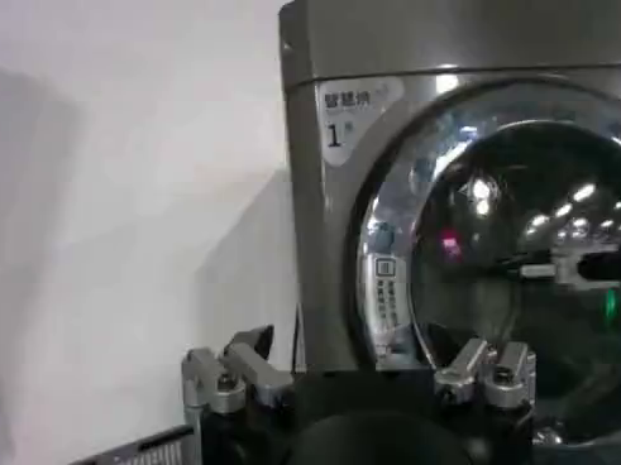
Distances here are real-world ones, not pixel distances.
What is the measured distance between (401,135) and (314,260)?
0.220 m

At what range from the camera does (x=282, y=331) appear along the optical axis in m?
1.326

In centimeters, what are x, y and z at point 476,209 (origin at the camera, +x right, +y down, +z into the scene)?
(25.4, -3.6, 62.4)

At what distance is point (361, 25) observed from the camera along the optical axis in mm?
625

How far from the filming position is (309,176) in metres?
0.608

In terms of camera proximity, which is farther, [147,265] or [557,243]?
[147,265]

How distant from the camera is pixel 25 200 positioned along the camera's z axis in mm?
1386

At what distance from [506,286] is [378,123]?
315mm

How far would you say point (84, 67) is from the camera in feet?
4.779

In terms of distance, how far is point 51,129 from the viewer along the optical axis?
4.666ft

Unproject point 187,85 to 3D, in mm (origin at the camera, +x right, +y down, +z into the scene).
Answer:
(-415, -501, 1451)

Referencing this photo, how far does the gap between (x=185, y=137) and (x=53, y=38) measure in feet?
1.866

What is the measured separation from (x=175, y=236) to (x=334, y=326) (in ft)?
3.053

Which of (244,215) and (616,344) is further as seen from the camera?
(244,215)

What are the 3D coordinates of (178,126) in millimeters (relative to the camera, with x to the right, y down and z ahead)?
(-437, -352, 1426)

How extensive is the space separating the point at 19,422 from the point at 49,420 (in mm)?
85

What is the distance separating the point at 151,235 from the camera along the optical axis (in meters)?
1.368

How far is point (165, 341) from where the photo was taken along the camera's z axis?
1.318 meters

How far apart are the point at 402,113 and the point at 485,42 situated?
0.177m

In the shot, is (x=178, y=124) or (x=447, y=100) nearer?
(x=447, y=100)

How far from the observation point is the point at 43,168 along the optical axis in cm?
140.2
